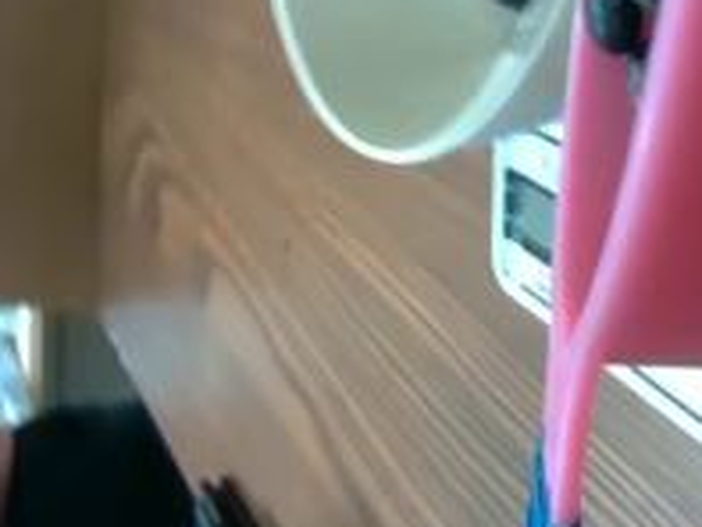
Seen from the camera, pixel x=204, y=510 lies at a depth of 28.9in.
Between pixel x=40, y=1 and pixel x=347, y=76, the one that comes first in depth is pixel x=347, y=76.
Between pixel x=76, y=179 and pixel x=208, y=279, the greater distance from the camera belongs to pixel x=76, y=179.
